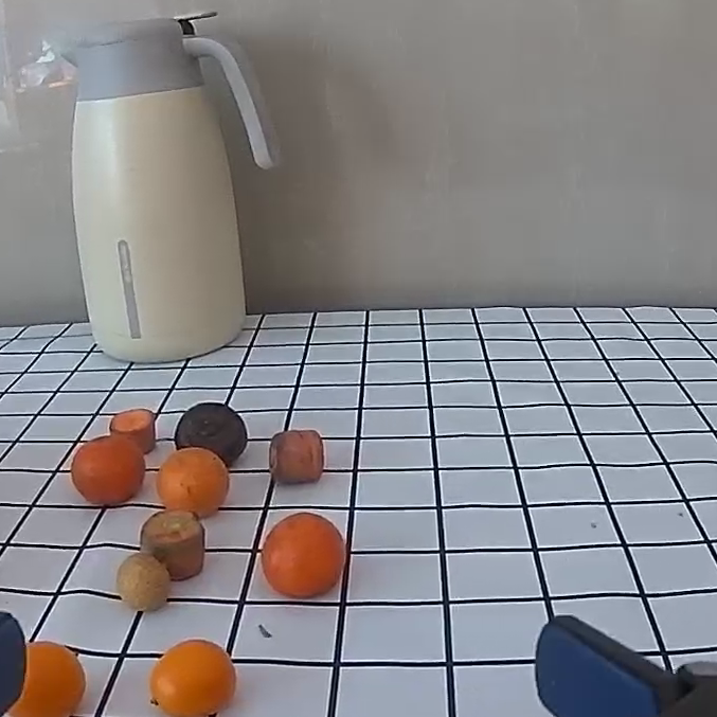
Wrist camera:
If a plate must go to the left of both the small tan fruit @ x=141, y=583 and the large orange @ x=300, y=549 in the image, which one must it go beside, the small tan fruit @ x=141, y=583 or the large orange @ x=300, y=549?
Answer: The small tan fruit.
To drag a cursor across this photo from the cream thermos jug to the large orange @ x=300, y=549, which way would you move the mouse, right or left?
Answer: Right.
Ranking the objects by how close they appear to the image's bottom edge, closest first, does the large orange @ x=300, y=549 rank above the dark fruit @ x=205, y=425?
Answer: Yes.
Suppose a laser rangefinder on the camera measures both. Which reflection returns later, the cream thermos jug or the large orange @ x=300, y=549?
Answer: The cream thermos jug.
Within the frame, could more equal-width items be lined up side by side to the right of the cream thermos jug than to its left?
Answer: Yes.
